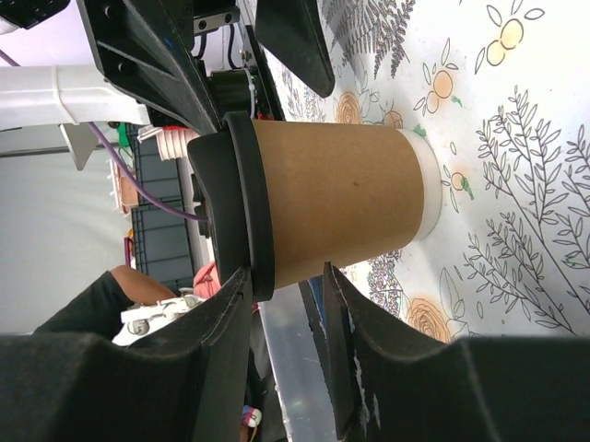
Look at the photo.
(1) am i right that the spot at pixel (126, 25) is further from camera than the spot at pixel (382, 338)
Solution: Yes
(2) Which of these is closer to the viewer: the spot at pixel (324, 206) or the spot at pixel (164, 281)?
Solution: That's the spot at pixel (324, 206).
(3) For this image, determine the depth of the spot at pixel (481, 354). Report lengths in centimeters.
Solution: 3.3 cm, roughly.
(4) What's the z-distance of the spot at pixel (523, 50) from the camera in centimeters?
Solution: I'd say 12.0 cm.
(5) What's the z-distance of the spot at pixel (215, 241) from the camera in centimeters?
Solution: 14.6 cm from the camera.
